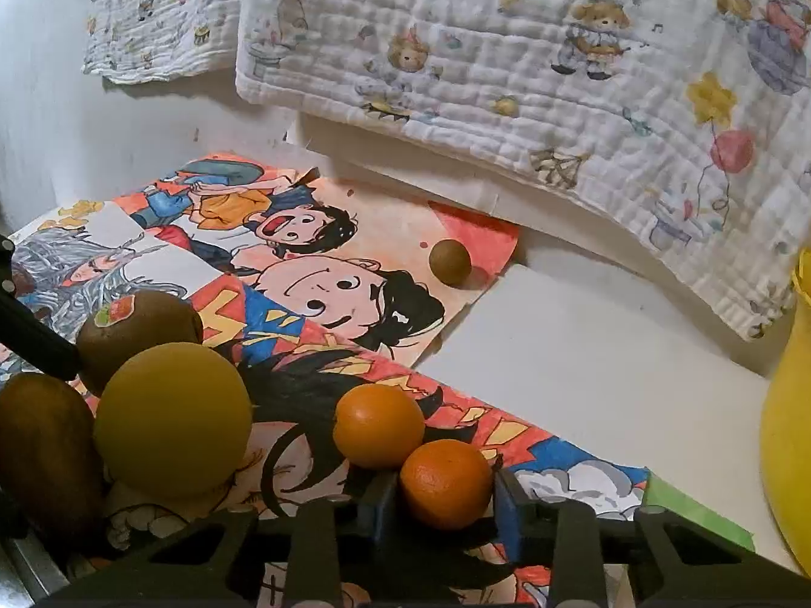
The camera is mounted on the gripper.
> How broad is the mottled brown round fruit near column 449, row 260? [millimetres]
30 mm or so.
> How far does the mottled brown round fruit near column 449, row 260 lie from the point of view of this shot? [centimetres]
I'd say 28.4 cm.
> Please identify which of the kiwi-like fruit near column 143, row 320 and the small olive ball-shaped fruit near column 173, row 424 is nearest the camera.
That's the small olive ball-shaped fruit.
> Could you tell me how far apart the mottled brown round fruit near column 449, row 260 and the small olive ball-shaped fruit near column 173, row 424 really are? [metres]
The distance is about 0.200 m.
